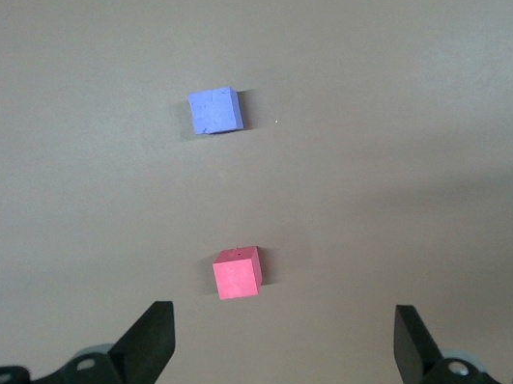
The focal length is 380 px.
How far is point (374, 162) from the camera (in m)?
0.603
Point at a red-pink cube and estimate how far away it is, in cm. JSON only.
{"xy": [235, 266], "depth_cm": 56.7}
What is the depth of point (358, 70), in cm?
58.2
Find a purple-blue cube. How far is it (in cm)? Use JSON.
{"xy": [215, 112], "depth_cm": 53.3}
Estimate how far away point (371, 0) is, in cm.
56.6
